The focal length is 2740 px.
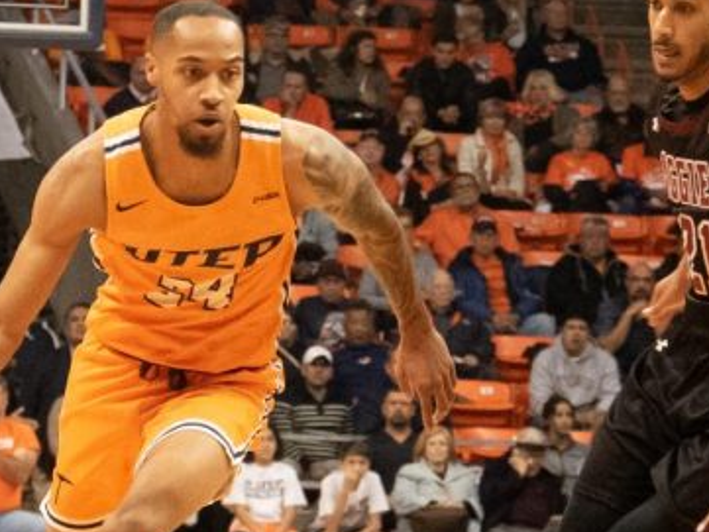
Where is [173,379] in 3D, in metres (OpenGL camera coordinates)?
(-0.42, -0.27, -6.39)

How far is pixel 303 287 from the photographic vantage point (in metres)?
17.5

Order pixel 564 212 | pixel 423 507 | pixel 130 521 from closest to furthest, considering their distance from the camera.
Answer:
pixel 130 521 → pixel 423 507 → pixel 564 212

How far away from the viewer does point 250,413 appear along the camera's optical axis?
20.9 ft

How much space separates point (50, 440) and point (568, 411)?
3.04 meters

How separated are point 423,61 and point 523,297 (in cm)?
238

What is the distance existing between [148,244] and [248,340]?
362 millimetres

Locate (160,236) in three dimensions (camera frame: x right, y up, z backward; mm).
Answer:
(-443, 67, -6235)

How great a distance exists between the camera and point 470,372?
17.4 meters

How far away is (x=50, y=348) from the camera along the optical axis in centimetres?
1647

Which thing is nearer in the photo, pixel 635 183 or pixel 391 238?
pixel 391 238

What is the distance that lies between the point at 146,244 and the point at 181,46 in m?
0.47

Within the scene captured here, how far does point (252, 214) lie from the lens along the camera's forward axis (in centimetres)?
626

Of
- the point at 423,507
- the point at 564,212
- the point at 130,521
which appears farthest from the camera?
the point at 564,212

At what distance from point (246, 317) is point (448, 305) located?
1081 cm

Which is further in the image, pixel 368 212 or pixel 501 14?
pixel 501 14

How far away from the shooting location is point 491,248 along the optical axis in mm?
17896

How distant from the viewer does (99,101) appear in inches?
761

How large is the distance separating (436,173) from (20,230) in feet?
9.60

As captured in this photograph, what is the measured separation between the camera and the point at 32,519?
1535cm

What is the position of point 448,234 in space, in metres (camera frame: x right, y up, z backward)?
(0.62, 0.21, -18.01)

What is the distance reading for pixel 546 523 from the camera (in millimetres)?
16026

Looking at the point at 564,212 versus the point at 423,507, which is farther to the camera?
the point at 564,212
